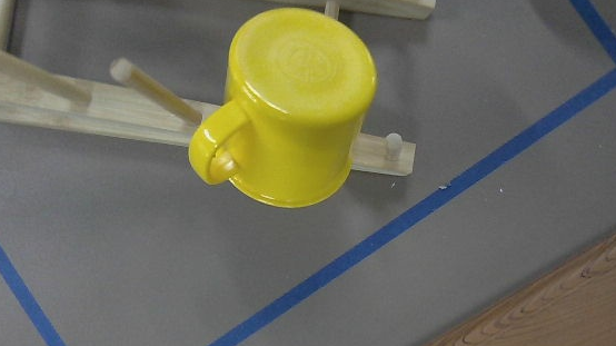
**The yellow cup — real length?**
9.3 centimeters.

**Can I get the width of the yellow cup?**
6.3 centimeters.

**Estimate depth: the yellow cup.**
22.1 centimeters.

